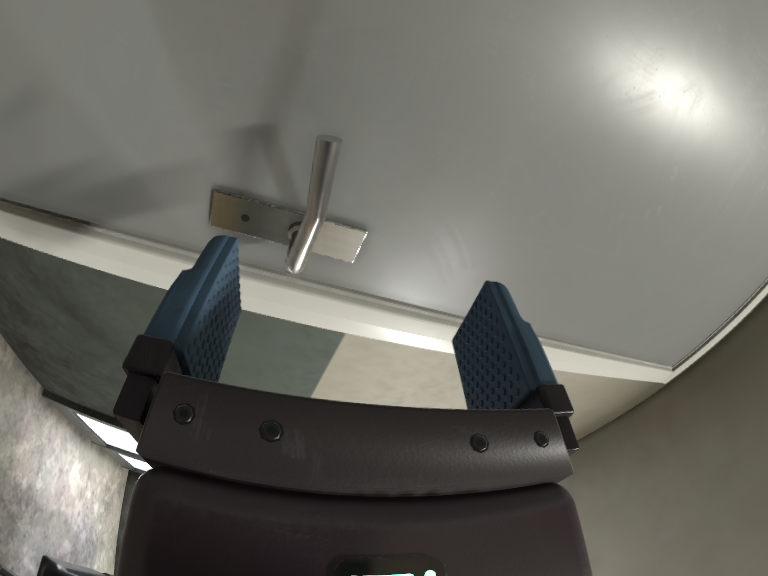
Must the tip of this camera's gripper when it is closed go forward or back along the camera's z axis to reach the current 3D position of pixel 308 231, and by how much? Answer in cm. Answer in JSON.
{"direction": "forward", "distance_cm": 9.9}

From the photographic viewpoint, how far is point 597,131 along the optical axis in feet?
0.775

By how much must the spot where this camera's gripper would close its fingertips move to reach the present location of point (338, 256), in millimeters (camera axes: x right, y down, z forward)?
(-35, -34, 195)

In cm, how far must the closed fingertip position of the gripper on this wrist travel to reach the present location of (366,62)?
17.9

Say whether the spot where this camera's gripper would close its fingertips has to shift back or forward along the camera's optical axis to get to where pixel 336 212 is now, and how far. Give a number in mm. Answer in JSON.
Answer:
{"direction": "forward", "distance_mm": 164}

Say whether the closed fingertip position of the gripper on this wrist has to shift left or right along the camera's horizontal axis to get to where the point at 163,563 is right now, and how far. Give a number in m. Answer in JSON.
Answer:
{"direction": "left", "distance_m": 0.024}

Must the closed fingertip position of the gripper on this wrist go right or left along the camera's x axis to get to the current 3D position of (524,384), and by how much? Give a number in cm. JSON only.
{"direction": "right", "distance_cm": 5.3}

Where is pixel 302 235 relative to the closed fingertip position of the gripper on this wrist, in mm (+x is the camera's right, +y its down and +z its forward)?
(-49, -41, 102)

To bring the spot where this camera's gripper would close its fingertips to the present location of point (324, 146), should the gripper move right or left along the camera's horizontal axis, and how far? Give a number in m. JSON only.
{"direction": "left", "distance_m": 0.026}

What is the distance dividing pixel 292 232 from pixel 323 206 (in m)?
0.086

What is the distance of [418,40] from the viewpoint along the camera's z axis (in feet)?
0.622

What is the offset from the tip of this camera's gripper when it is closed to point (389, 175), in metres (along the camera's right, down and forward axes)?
(0.015, -0.098, 0.140)

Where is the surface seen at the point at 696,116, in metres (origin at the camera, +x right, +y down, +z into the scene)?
(0.332, -0.182, 0.206)

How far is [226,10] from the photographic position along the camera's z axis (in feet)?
0.518

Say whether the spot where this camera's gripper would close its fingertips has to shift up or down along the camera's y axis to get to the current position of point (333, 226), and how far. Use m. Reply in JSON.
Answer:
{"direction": "up", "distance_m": 0.060}

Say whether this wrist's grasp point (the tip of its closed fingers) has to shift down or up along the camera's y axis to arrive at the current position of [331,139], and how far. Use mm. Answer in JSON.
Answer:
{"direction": "up", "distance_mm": 96}

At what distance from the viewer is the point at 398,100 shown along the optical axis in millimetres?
224

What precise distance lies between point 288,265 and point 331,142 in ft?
0.350

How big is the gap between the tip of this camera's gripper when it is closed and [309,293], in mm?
233
